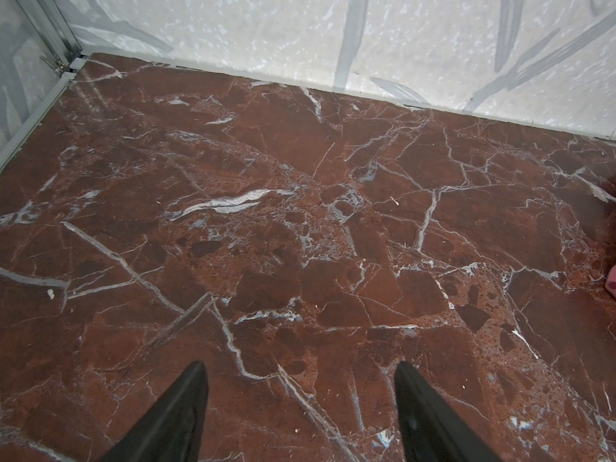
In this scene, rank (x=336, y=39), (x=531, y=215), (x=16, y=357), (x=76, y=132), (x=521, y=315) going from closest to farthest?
(x=16, y=357), (x=521, y=315), (x=76, y=132), (x=531, y=215), (x=336, y=39)

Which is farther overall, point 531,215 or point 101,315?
point 531,215

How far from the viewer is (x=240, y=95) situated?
13.10 inches

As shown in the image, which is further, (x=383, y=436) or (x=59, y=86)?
(x=59, y=86)

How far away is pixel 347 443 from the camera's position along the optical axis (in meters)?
0.188

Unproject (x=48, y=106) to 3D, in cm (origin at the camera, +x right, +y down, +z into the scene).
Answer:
(-29.4, -13.2, 28.7)

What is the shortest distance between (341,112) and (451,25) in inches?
6.37

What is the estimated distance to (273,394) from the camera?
19.5 centimetres

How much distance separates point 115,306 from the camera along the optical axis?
207mm

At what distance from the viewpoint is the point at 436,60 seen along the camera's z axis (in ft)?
1.159

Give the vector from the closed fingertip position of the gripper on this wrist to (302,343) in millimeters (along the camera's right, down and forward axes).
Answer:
(-3, 36, 119)

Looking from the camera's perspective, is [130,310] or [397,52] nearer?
[130,310]

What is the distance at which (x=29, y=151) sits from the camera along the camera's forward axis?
25.8 cm

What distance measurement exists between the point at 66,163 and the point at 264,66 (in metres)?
0.267

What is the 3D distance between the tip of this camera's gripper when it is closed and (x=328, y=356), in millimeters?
127

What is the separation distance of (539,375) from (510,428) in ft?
0.176

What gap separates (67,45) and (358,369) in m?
0.523

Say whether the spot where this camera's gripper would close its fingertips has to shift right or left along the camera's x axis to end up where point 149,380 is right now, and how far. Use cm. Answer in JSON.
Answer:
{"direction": "left", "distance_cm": 11.4}

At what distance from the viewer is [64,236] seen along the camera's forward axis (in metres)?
0.226

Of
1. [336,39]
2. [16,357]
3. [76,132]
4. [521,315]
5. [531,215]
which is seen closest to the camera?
[16,357]

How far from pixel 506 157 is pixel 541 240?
11.3 cm

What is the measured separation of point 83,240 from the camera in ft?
0.744

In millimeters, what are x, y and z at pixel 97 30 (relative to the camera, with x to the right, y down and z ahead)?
(-287, -256, 347)

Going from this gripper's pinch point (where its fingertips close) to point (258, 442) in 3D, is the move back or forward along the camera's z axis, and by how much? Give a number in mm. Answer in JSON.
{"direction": "forward", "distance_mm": 87}

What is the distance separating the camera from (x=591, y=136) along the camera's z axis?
0.386 meters

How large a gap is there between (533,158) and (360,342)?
336mm

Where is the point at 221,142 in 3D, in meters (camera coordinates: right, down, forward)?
(-0.099, -0.094, 0.295)
